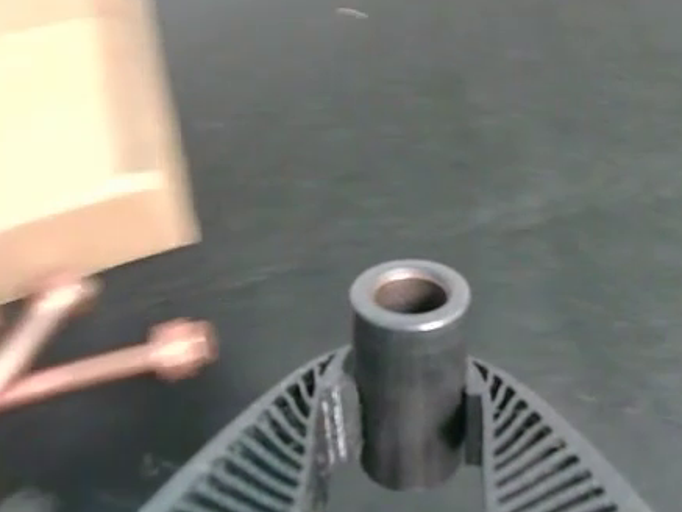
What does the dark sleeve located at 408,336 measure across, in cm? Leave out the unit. 2.0
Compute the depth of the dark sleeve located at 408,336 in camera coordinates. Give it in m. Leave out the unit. 0.114
